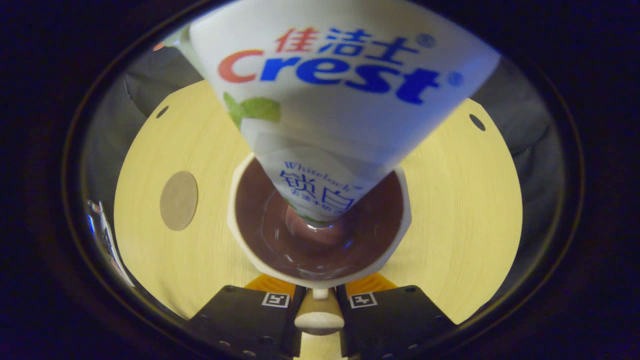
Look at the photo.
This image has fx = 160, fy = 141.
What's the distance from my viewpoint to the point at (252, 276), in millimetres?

138mm

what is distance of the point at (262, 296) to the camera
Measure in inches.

2.3in

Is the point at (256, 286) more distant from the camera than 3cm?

Yep

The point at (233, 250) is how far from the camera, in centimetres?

14.7cm

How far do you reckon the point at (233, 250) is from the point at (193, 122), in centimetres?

26.7cm

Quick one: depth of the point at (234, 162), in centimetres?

17.6cm

